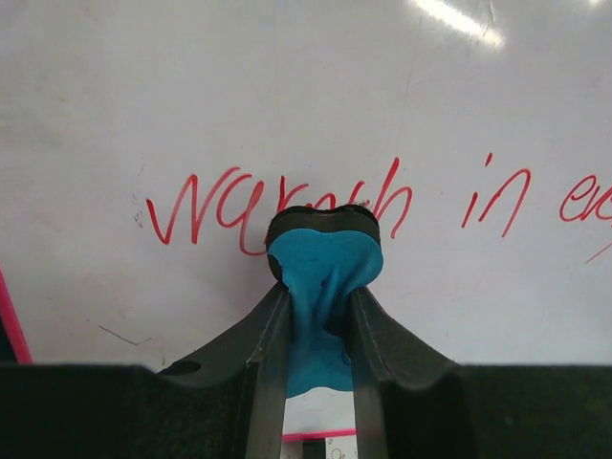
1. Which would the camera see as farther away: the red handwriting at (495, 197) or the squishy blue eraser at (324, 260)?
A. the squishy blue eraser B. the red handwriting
B.
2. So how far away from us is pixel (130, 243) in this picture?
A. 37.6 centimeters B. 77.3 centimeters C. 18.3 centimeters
C.
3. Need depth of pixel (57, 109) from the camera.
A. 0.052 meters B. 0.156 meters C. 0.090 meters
B.
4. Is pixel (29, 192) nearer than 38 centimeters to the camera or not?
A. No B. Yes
B.
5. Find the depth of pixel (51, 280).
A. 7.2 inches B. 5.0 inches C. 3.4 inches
A.
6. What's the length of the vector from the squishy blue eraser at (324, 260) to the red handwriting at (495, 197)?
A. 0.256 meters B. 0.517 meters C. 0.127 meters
C.
